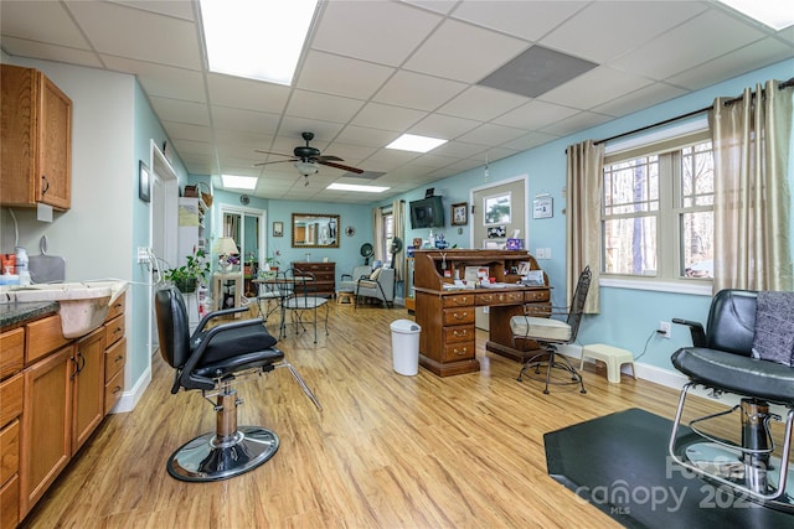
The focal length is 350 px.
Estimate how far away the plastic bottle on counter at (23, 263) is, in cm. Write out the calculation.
Edges: (21, 247), (23, 280)
True size ≈ 19.1 cm
Size in pixels = √((23 − 21)² + (280 − 247)²) = 33 px
Distance = focal length × true size ÷ size in pixels = 350 × 19.1 ÷ 33 = 202.6 cm
